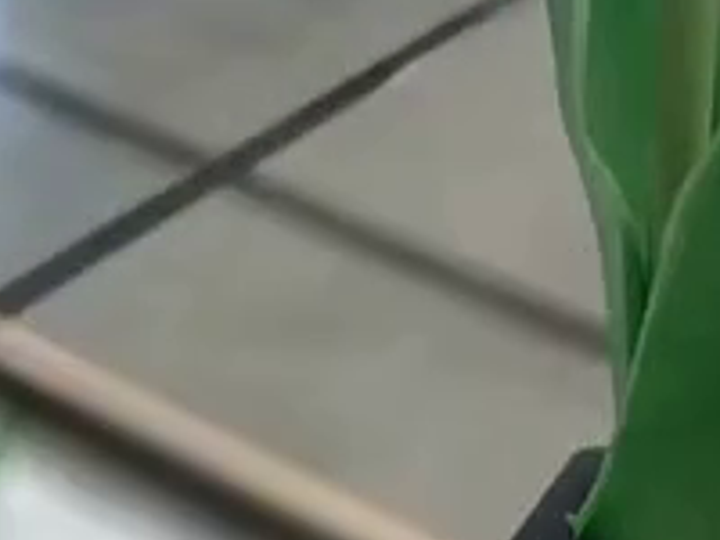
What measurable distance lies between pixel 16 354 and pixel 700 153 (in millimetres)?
563

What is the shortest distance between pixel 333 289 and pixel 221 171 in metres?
0.426

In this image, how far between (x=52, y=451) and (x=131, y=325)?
141.8 centimetres

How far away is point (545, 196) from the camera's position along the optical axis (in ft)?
7.381

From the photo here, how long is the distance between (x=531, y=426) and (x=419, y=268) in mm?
422

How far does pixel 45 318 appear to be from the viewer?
6.511ft

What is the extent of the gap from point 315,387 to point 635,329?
69.61 inches

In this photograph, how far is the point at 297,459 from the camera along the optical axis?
68.09 inches

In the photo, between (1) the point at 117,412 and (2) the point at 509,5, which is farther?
(2) the point at 509,5

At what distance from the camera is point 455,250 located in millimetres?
2118

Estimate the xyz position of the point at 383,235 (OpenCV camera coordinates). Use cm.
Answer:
(5.1, -6.0, 214.9)

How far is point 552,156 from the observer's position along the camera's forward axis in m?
2.351

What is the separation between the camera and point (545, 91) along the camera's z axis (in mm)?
2556

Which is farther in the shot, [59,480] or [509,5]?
[509,5]

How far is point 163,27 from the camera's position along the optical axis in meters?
2.776

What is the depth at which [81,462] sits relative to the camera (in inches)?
22.30

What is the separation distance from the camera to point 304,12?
2.843 meters

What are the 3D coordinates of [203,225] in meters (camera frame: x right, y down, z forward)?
(-0.268, -0.078, 2.187)

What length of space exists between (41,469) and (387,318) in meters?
1.419

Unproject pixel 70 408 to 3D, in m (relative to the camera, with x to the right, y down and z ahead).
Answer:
(-0.133, 0.066, 0.580)

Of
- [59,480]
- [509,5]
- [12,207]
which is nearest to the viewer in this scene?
[59,480]

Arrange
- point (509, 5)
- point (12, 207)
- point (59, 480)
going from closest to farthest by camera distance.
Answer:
point (59, 480)
point (12, 207)
point (509, 5)
